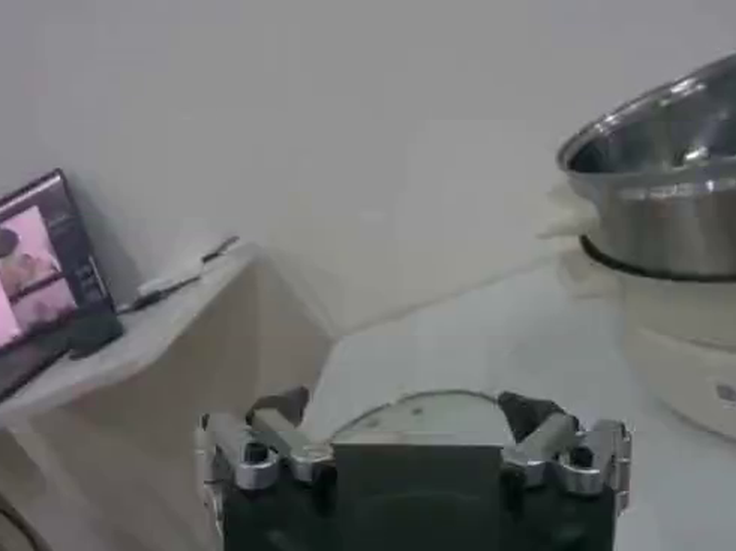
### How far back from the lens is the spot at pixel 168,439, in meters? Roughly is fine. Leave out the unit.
1.03

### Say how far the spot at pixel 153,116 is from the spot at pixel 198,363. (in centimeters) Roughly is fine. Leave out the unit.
45

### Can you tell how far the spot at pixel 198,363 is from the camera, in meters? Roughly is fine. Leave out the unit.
0.95

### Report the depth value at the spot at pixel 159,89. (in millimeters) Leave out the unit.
783

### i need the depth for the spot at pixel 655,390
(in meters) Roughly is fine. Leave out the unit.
0.40

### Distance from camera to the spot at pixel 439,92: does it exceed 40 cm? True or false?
True.

